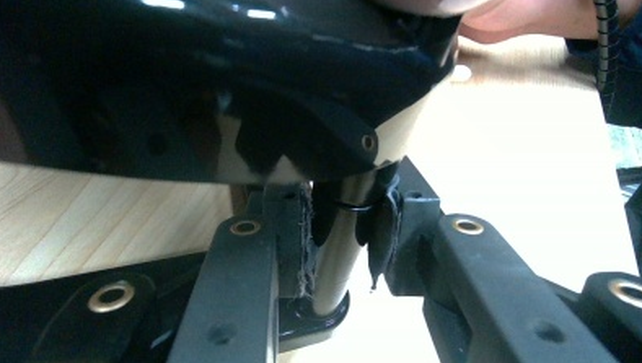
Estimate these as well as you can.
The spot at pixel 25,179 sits 6.2 inches from the camera.
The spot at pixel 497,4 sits 7.6 inches from the camera.
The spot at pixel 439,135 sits 8.4 inches from the camera.
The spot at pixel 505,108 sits 9.6 inches from the camera.
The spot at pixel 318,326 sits 5.0 inches from the camera.
